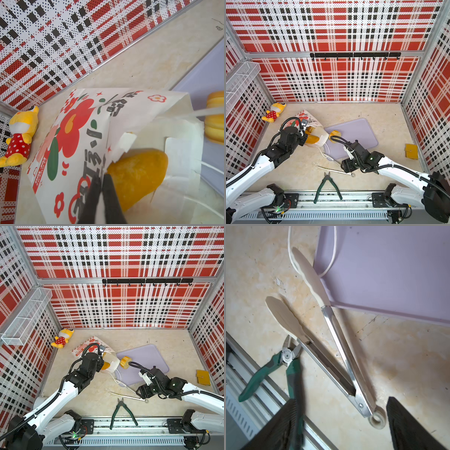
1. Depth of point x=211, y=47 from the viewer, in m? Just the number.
0.358
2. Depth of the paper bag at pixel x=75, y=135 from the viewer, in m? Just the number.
0.153
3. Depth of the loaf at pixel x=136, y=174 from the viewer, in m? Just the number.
0.204
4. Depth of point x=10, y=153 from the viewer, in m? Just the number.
0.375
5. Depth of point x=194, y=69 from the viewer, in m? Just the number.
0.342
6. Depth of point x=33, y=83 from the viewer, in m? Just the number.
0.505
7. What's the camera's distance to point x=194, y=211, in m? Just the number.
0.222
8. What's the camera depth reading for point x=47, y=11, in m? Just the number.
0.366
